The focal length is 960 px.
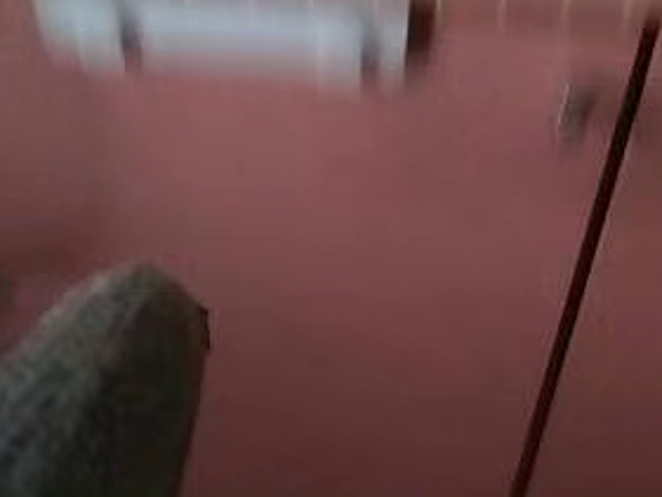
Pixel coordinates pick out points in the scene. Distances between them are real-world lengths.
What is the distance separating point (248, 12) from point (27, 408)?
1.038ft

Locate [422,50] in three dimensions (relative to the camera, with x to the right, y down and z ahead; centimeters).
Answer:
(3.7, -8.0, 37.9)

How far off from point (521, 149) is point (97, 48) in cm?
18.4

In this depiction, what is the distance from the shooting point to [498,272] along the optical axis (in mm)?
482

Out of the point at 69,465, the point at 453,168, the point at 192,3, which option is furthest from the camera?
the point at 453,168

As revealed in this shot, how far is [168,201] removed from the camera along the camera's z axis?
1.514 ft

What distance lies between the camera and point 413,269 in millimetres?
487

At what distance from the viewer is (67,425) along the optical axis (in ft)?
0.230

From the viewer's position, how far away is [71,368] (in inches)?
2.95

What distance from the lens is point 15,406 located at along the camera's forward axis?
7.0 centimetres

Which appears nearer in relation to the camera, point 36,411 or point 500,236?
point 36,411

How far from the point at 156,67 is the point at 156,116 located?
29 mm

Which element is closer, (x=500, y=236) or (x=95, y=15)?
(x=95, y=15)

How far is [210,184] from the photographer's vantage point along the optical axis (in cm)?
44.9

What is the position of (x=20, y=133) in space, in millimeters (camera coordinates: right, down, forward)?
(-138, -51, 436)

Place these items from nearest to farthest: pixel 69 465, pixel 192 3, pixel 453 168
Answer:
1. pixel 69 465
2. pixel 192 3
3. pixel 453 168

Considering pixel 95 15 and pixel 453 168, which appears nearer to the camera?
pixel 95 15

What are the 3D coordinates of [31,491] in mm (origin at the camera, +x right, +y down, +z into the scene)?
(-20, 16, 65)

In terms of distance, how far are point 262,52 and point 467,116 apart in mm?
91

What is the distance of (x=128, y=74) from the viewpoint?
1.319ft

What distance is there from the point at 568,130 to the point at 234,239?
175 millimetres

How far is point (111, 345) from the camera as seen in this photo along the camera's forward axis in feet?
0.261

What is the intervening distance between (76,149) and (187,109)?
6.2 cm
